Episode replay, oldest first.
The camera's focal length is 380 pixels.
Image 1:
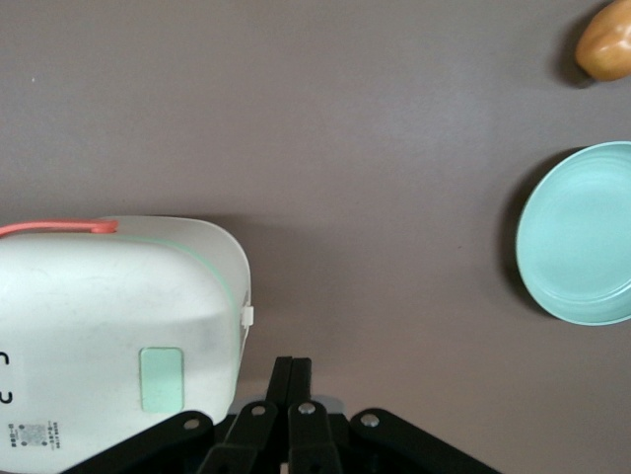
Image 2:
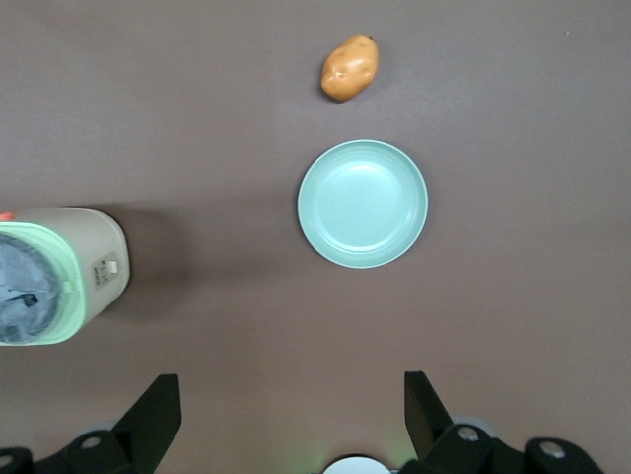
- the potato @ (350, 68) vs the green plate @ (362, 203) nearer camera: The potato.
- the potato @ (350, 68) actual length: 9.4 cm.
